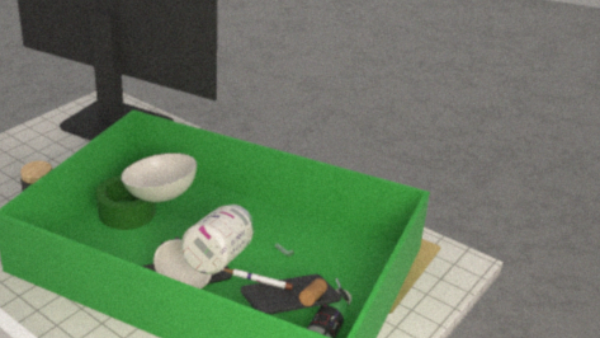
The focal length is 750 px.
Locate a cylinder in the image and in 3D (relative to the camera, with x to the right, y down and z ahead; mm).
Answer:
(312, 291), at (17, 176, 1100)

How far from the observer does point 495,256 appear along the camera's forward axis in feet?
7.732

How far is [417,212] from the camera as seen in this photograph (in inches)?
48.75

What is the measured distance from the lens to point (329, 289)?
1171 millimetres

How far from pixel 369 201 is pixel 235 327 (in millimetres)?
398

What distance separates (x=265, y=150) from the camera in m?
1.378

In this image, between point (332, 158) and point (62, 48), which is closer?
point (62, 48)

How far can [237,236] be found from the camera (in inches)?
45.43

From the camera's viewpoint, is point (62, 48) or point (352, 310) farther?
point (62, 48)

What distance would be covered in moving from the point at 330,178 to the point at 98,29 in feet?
1.903

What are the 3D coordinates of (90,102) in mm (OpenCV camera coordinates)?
(-500, -158, 1742)

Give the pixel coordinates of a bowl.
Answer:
[159, 175]

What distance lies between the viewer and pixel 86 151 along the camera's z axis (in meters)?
1.347

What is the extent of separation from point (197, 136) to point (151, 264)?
0.291m

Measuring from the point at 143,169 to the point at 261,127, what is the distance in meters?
1.574

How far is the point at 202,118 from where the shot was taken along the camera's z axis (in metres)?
2.966

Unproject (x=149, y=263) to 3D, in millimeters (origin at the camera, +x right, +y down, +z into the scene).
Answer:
(-257, 161, 1263)

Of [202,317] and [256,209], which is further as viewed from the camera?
[256,209]

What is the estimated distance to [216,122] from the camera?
9.666ft
